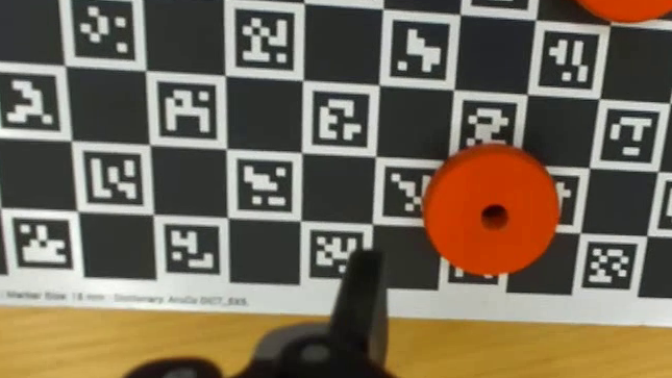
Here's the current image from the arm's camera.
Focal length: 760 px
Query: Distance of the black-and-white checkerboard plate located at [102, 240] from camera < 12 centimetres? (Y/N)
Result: N
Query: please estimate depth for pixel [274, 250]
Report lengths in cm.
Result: Around 22.1 centimetres.
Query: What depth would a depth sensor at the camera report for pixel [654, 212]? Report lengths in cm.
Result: About 21.0 centimetres from the camera.
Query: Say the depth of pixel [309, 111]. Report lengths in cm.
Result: About 20.7 centimetres.
